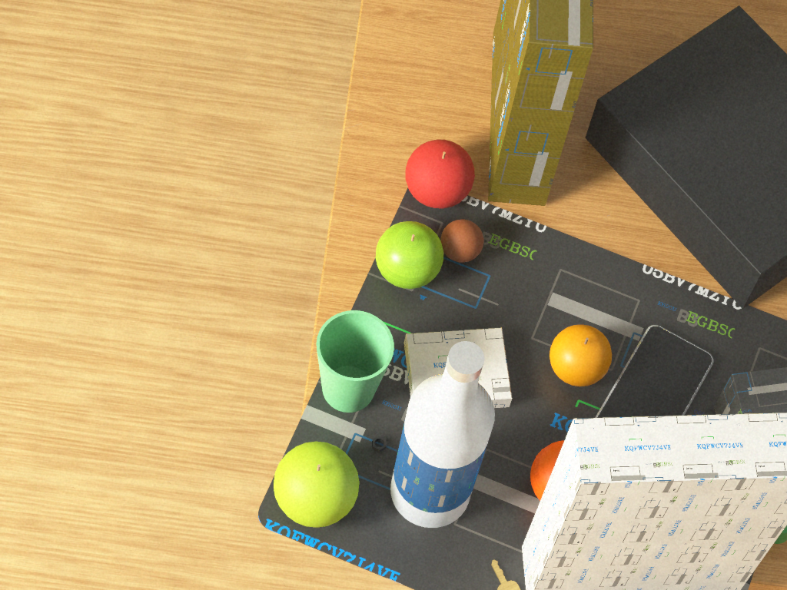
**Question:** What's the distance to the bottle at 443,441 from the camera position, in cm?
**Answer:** 183 cm from the camera.

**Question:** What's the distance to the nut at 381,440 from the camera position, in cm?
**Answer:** 204 cm from the camera.

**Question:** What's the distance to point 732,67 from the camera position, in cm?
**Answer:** 217 cm from the camera.

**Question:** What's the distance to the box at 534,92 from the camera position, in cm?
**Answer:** 198 cm from the camera.

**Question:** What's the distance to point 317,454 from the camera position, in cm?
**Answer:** 196 cm from the camera.

